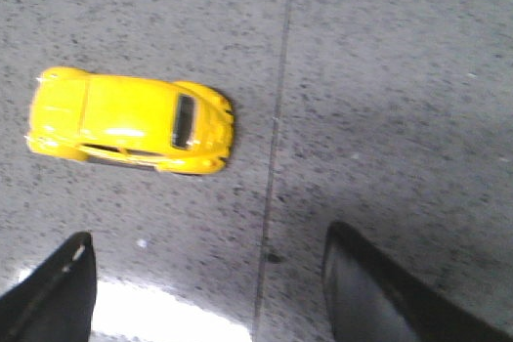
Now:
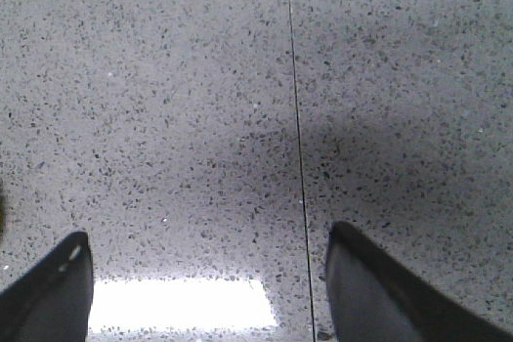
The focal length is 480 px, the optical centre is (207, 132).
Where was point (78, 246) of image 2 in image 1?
on the gripper
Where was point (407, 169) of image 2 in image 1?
[390, 102]
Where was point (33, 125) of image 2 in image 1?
[20, 1]
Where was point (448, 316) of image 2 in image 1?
on the gripper
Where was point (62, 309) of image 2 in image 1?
on the gripper
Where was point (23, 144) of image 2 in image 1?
[6, 17]
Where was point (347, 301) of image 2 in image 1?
on the gripper
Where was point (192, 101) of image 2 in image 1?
[183, 2]
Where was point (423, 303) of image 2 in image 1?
on the gripper
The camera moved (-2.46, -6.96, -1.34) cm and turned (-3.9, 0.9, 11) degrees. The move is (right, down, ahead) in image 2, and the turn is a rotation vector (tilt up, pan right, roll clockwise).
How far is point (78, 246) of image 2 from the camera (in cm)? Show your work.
In image 1: it moves with the camera, so can't triangulate
Estimated depth ≈ 10.2 cm
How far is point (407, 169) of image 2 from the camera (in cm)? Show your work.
In image 1: (390, 102)
Lens distortion: small
Corrected for the turn = (390, 102) rotated by (3.9, -0.9, -11) degrees = (371, 36)
Shift in y = 36 − 169 = -133 px
Pixels from centre = 36 − 132 = -96 px
Depth = (focal length × move down − pixels from centre × move ahead) / shift = (480 × (-6.96) − (-96) × (-1.34)) / (-133) = (-3340.8 − 128.64) / (-133) = -3469.44 / (-133) = 26.1 cm
